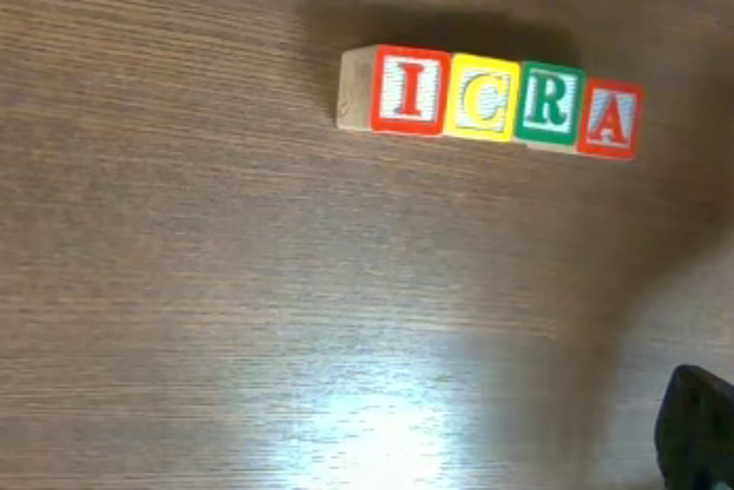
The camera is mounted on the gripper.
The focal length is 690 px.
To bring the tool in line with the green-edged cube, nudge it right.
Right now, the yellow block seen at (481, 85) is 7.3 in from the gripper tips.
Depth-wise, along the approach, the green-edged cube lies in front of the fingers by 7.1 in.
